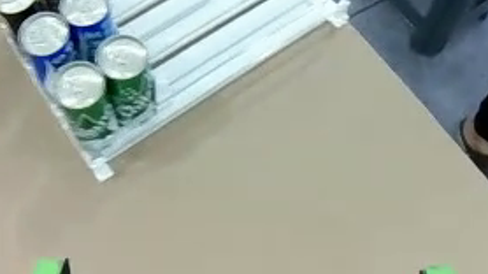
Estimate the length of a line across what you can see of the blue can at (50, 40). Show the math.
Physical span: about 5.2 cm
Endpoints: (27, 56), (70, 28)
Span in pixels = sqrt((70 - 27)^2 + (56 - 28)^2) = 51 px
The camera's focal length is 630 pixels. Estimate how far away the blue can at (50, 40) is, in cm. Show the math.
Distance = focal length * physical span / span in pixels = 630 * 5.2 / 51 = 64.2 cm
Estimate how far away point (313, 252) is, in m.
0.69
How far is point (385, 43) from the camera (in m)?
1.85
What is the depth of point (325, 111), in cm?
76.2
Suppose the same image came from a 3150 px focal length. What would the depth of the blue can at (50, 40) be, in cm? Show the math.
Distance = focal length * physical span / span in pixels = 3150 * 5.2 / 51 = 321.2 cm
